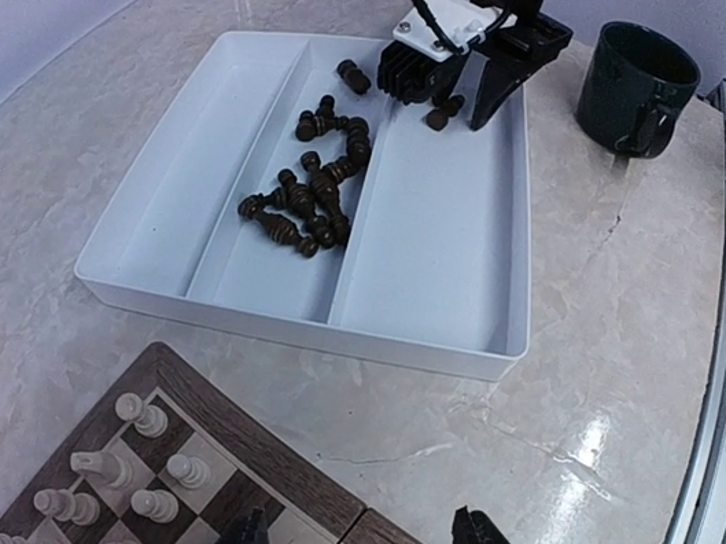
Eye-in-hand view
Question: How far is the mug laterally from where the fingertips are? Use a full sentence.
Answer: The lateral move that lines the hand up with the mug is 211 millimeters right.

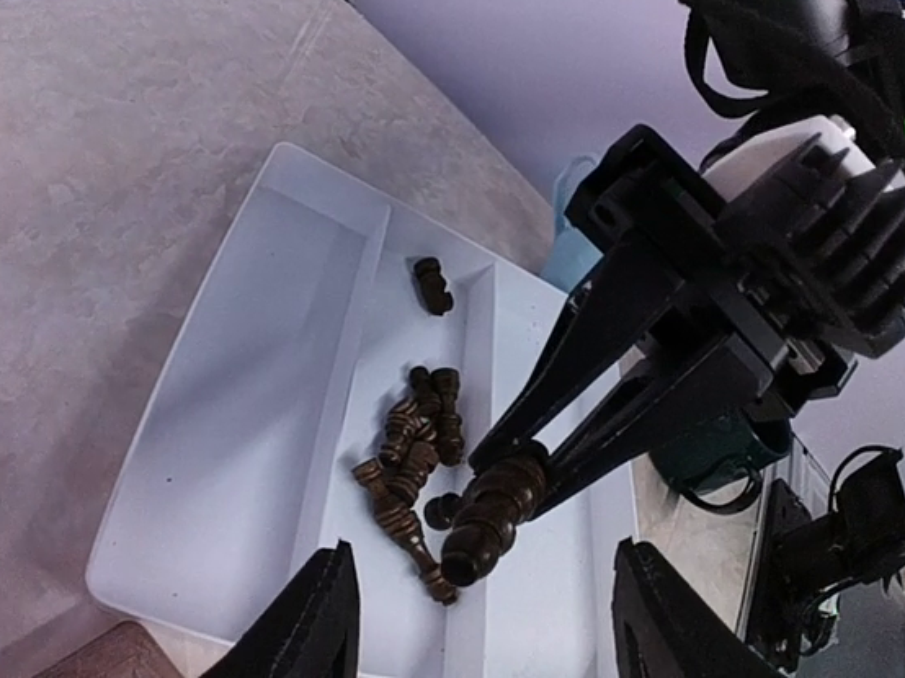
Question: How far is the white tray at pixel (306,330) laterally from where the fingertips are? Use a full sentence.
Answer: The lateral move that lines the hand up with the white tray is 91 millimeters left.

